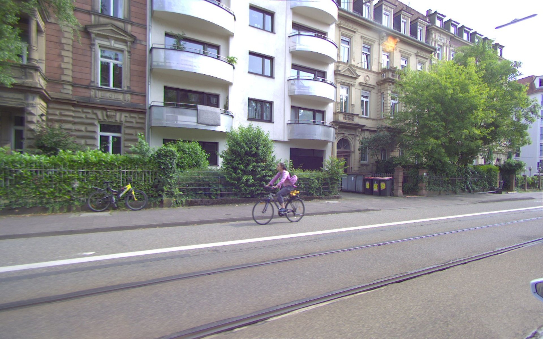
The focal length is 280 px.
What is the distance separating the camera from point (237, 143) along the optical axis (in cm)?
1155

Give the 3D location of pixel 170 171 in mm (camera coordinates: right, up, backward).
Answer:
(-3780, 1, -10183)

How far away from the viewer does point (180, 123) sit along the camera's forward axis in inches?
576

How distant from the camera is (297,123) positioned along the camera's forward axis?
18806 millimetres

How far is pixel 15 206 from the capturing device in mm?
7962

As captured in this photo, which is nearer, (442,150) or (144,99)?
(144,99)

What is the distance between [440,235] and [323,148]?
15.1 metres

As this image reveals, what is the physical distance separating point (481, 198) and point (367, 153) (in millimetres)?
9114

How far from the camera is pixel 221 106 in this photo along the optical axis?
55.9 feet

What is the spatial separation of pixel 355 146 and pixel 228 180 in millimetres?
14345

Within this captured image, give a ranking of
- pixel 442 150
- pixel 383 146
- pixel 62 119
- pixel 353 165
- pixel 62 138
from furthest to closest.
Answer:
pixel 353 165
pixel 383 146
pixel 442 150
pixel 62 119
pixel 62 138

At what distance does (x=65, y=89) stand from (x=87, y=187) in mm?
7026

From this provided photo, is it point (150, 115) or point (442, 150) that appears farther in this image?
point (442, 150)

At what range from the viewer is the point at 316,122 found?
19.2m

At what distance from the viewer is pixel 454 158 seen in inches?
721

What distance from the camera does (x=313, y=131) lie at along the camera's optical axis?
1912cm

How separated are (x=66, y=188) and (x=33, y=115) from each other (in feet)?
16.2

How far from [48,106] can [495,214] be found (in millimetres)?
19072

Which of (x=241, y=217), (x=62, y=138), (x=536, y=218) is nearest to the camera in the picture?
(x=241, y=217)

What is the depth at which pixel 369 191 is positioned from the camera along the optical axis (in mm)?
17434

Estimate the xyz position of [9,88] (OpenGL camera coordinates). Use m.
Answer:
(-10.30, 3.12, -10.86)

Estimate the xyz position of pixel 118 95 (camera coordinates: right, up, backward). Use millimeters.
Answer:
(-8011, 3770, -14352)

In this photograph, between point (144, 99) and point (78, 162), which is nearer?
point (78, 162)
